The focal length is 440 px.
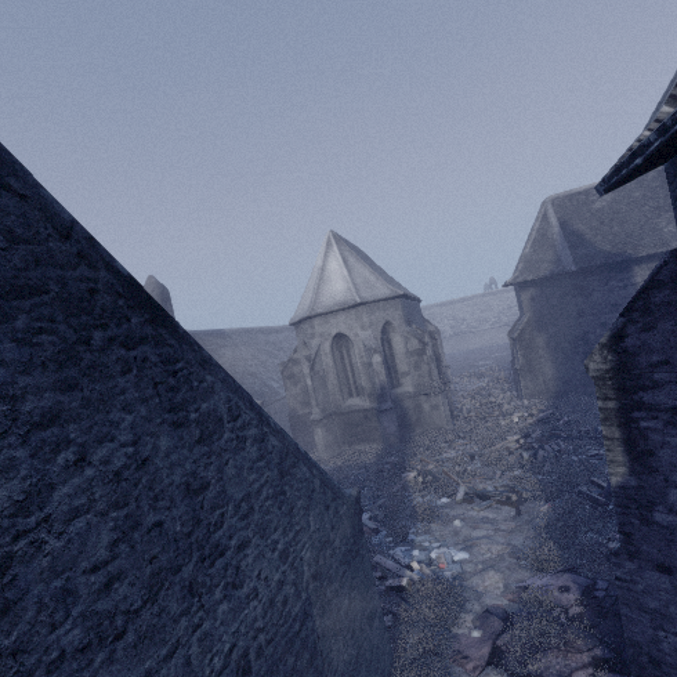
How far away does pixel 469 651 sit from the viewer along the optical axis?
788 cm

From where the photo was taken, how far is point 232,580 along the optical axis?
4.21 m

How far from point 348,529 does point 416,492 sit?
904 centimetres

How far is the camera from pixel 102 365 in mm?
3316

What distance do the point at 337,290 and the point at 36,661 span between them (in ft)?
70.6

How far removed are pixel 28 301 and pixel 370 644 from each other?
7001 millimetres

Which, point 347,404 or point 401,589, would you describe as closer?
point 401,589

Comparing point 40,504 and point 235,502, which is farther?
point 235,502

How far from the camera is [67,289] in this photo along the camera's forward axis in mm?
3158

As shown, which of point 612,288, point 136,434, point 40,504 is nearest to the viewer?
point 40,504

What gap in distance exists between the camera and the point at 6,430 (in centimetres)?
255

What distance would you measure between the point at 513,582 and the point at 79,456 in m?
9.93

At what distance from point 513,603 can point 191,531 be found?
8.05 m

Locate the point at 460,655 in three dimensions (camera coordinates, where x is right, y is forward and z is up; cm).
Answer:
(213, 785, -561)

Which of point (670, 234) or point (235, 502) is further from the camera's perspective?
point (670, 234)

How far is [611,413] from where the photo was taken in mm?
6153

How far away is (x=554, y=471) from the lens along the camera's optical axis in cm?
1463

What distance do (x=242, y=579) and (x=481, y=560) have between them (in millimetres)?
8453

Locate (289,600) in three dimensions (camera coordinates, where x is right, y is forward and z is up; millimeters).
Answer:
(-589, 5079, -3075)

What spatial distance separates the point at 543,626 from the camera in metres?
7.77

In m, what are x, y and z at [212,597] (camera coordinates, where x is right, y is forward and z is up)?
(-1.16, 3.90, -2.37)

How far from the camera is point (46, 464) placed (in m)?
2.74

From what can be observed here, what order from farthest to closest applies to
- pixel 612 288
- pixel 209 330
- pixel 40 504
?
pixel 209 330, pixel 612 288, pixel 40 504
